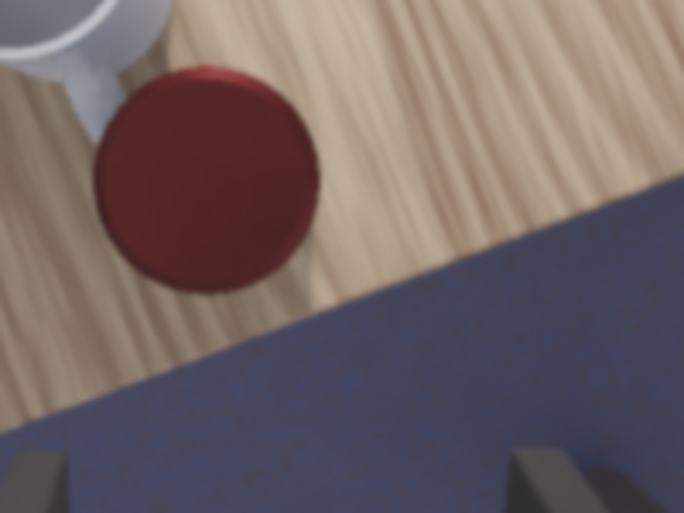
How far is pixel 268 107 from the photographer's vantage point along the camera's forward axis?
23.3 centimetres

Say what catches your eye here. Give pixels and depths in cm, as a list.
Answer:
- can [206, 179]: 23.4 cm

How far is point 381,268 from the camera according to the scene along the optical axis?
0.36 meters

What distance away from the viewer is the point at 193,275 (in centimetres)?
23.7

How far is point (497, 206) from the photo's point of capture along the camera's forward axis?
0.36 meters
